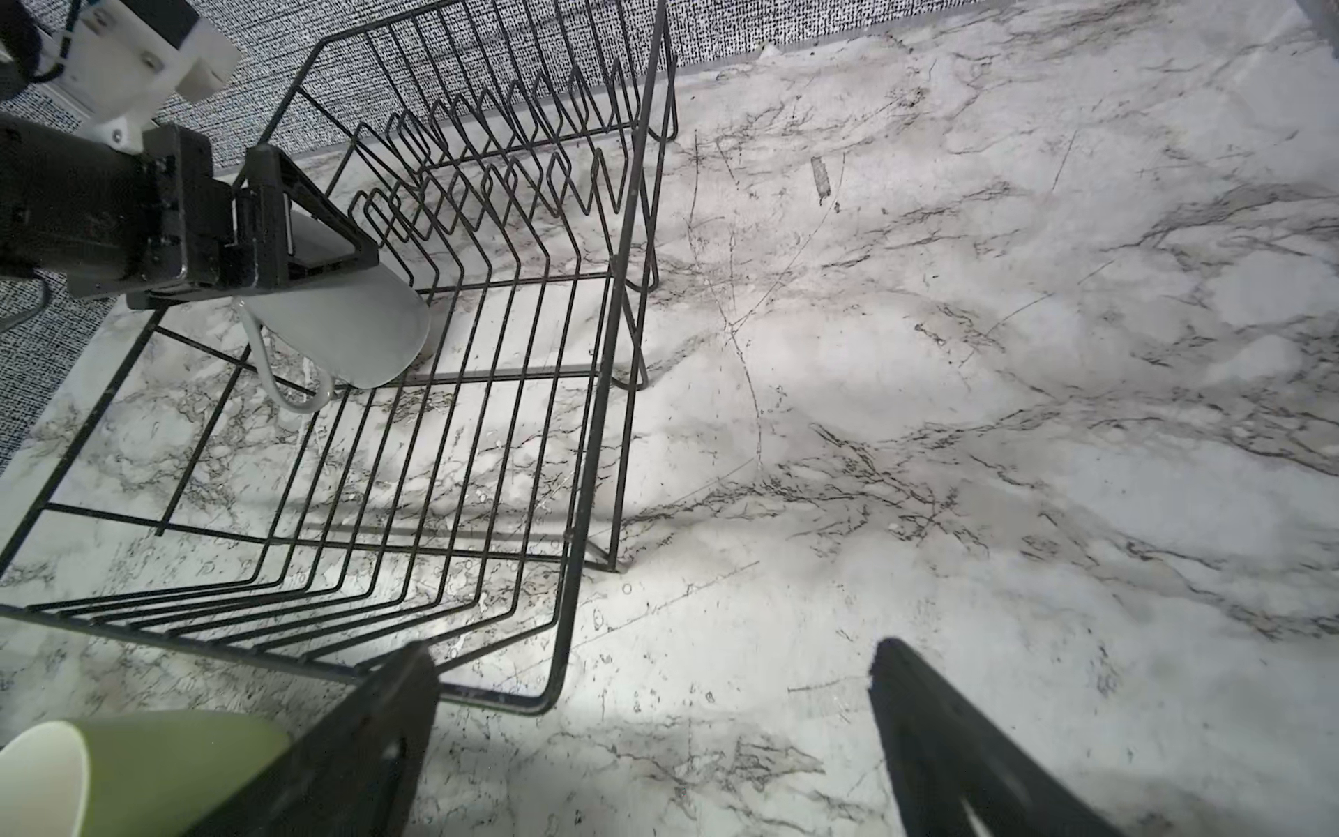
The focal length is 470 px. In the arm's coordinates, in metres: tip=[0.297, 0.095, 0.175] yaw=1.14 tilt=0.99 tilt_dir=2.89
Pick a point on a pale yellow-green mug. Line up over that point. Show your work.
Pale yellow-green mug: at (137, 774)
Spot straight below the gripper: (741, 679)
Gap right in the picture ≈ -0.264 m
Gap up in the picture ≈ -0.038 m
Picture right, in the arm's axes = (cos(yaw), sin(yaw)) = (cos(1.14), sin(1.14)) = (0.418, 0.909)
Picture up, in the arm's axes = (-sin(yaw), cos(yaw)) = (-0.909, 0.418)
Move = gap right × picture right + gap up × picture up = -0.264 × (0.418, 0.909) + (-0.038) × (-0.909, 0.418) = (-0.076, -0.256) m
Goal = tip + move = (0.297, 0.095) + (-0.076, -0.256) = (0.221, -0.161) m
Length of the move = √((-0.076)² + (-0.256)²) = 0.267 m
Lined up already (within 0.02 m)? 0.267 ≥ 0.02, so no
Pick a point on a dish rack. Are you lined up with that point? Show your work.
Dish rack: at (295, 547)
Spot straight below the gripper: (741, 679)
Gap right in the picture ≈ -0.324 m
Gap up in the picture ≈ 0.078 m
Picture right, in the arm's axes = (cos(yaw), sin(yaw)) = (cos(1.14), sin(1.14)) = (0.418, 0.909)
Picture up, in the arm's axes = (-sin(yaw), cos(yaw)) = (-0.909, 0.418)
Move = gap right × picture right + gap up × picture up = -0.324 × (0.418, 0.909) + 0.078 × (-0.909, 0.418) = (-0.206, -0.262) m
Goal = tip + move = (0.297, 0.095) + (-0.206, -0.262) = (0.091, -0.167) m
Length of the move = √((-0.206)² + (-0.262)²) = 0.333 m
Lined up (within 0.02 m)? 0.333 ≥ 0.02, so no
